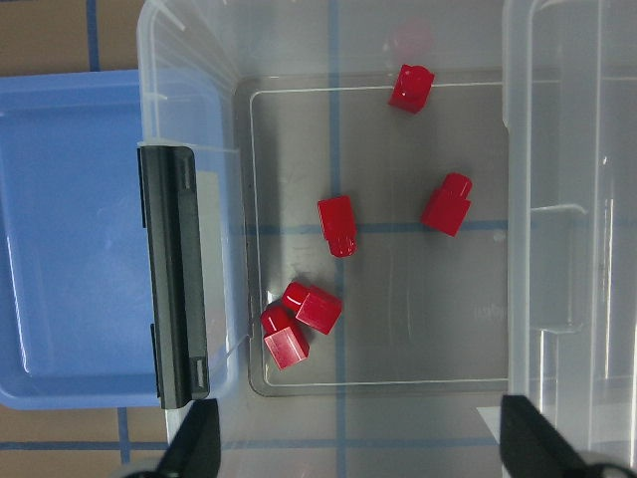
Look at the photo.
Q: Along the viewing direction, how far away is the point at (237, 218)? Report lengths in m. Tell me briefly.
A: Estimated at 0.46 metres.
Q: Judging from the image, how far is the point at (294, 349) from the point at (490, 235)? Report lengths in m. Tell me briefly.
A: approx 0.23 metres
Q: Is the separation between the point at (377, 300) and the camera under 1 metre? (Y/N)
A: Y.
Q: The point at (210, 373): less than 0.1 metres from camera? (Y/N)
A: N.
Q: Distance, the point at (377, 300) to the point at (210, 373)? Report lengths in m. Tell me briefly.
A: Around 0.20 metres.
